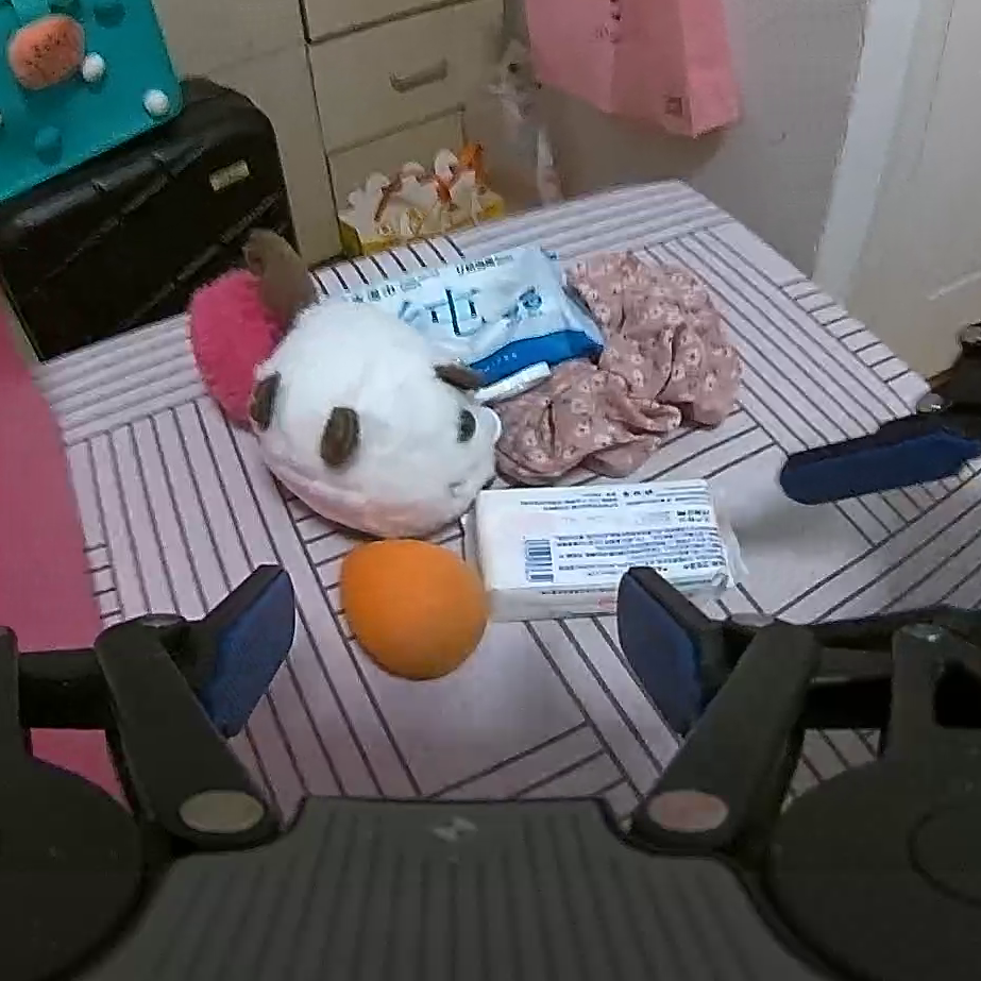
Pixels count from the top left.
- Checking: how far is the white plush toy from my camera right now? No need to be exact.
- 9 inches
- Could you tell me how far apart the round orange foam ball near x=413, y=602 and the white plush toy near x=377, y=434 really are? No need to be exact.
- 2 inches
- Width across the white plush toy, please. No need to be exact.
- 3 inches
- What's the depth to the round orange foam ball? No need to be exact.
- 9 inches
